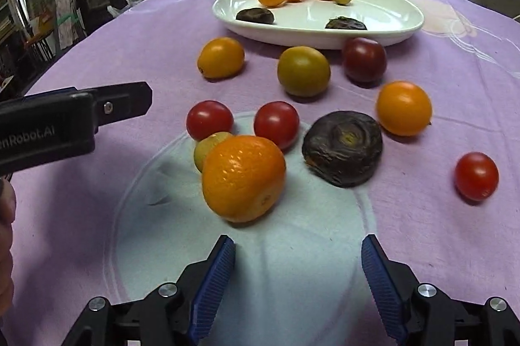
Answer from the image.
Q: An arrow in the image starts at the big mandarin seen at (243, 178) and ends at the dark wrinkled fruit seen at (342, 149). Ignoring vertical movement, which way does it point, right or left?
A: Right.
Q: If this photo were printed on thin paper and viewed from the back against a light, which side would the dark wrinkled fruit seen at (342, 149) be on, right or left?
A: Left.
